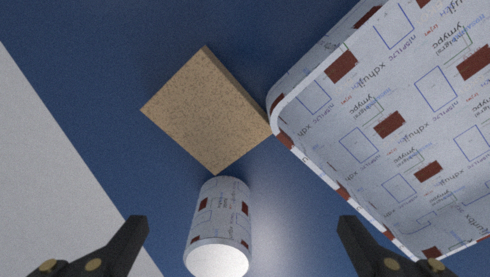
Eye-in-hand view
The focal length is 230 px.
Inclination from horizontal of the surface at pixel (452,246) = 90°
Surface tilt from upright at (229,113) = 90°
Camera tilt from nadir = 28°
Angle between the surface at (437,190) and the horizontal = 0°
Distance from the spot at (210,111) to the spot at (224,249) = 5.6 inches
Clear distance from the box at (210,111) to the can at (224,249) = 0.8 inches
